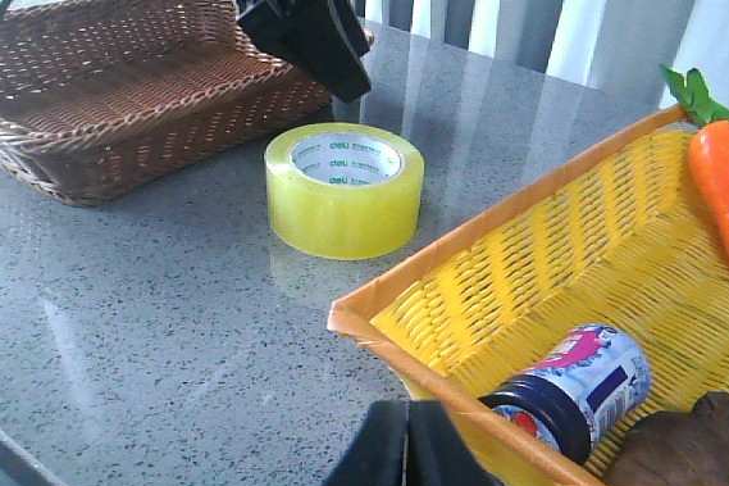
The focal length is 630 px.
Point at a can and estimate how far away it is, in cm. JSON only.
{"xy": [577, 386], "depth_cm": 27.4}
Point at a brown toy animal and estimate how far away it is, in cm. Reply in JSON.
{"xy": [692, 454], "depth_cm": 27.6}
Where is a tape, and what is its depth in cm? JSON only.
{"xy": [344, 191], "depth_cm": 41.0}
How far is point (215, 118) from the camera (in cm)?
48.9
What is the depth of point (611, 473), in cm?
28.1
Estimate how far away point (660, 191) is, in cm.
48.9
